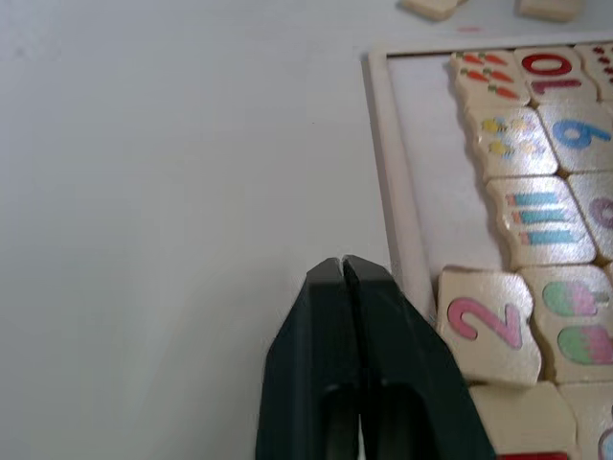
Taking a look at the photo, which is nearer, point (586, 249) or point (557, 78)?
point (586, 249)

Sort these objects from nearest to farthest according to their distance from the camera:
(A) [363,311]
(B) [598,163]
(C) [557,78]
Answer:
(A) [363,311]
(B) [598,163]
(C) [557,78]

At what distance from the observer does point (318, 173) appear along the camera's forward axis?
150 millimetres

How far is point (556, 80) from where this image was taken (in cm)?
16.5

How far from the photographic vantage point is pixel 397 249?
0.433 feet

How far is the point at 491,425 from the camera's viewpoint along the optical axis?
0.341ft

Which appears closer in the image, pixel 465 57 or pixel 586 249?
pixel 586 249

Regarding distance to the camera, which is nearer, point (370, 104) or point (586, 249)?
point (586, 249)

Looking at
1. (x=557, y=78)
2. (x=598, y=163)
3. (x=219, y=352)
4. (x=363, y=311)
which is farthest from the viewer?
(x=557, y=78)

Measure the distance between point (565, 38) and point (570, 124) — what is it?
61 mm

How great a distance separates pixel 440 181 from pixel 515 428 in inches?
3.33

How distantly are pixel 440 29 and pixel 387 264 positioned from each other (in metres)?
0.136

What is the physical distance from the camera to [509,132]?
15.2cm

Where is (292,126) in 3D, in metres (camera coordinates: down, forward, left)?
(-0.045, 0.163, 0.006)

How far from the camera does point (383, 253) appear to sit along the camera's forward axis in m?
0.132

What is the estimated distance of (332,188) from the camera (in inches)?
5.78

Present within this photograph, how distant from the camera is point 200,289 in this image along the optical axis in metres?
0.129

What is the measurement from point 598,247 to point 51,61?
25.8cm

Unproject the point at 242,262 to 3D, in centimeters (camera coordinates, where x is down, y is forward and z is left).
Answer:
(1.1, 13.3, 2.3)

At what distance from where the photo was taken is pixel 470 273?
0.125 meters

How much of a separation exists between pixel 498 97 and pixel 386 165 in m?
0.062

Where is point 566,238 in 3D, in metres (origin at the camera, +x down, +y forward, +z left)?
(0.002, 0.128, -0.089)

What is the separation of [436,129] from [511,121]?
0.031 metres
